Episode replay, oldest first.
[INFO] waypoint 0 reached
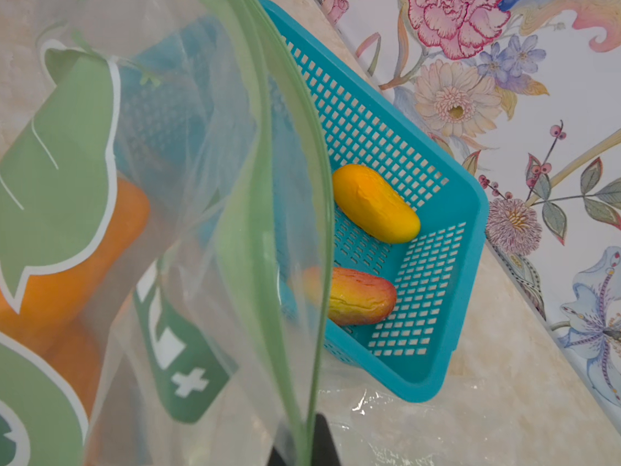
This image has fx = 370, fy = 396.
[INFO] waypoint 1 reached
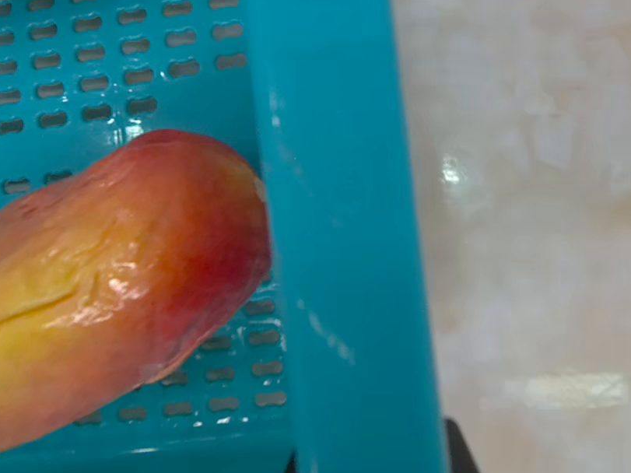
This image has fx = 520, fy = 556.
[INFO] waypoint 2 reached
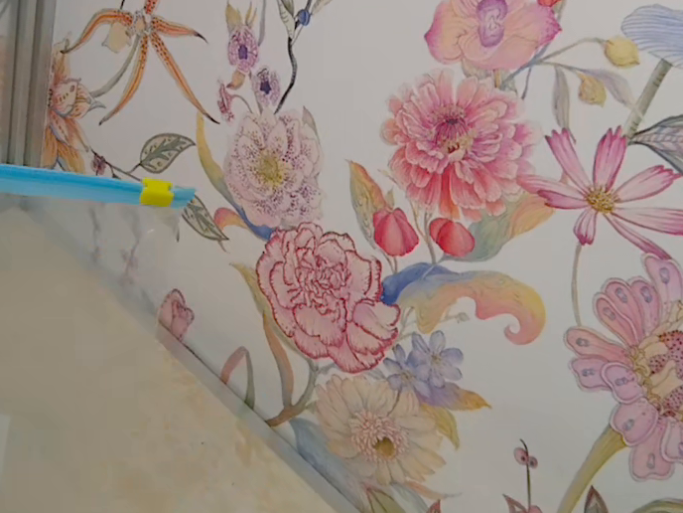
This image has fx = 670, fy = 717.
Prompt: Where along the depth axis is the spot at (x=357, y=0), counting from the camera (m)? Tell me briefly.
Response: 0.503 meters or so.

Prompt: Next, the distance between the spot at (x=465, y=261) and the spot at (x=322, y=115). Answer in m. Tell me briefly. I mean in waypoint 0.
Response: Straight line: 0.229 meters.

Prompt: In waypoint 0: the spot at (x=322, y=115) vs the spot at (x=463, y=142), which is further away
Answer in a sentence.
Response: It's the spot at (x=463, y=142).

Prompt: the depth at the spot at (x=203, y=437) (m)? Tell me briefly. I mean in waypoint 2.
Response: Approximately 0.648 meters.

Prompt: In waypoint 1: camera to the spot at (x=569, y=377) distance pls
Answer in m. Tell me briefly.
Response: Close to 0.163 meters.

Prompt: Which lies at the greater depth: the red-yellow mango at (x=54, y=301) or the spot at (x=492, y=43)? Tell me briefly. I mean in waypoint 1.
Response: the spot at (x=492, y=43)

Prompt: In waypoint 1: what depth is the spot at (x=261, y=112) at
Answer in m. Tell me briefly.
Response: 0.055 meters, roughly.

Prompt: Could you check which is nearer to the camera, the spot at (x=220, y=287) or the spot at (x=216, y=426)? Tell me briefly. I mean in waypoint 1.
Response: Closer: the spot at (x=220, y=287)

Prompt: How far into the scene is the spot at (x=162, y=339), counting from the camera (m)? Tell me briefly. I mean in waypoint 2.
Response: Depth: 0.738 meters.

